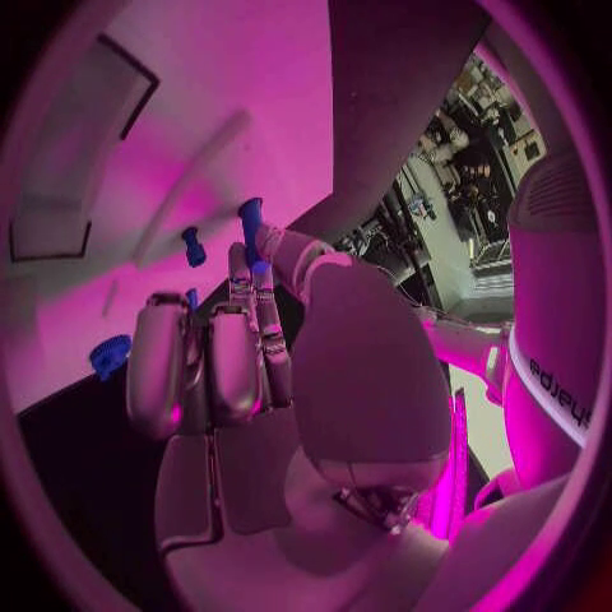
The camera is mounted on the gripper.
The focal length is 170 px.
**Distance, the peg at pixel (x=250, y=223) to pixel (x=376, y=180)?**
26.6 centimetres

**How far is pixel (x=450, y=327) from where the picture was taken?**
36.2 centimetres

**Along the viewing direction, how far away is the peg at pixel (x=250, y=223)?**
11.7 centimetres

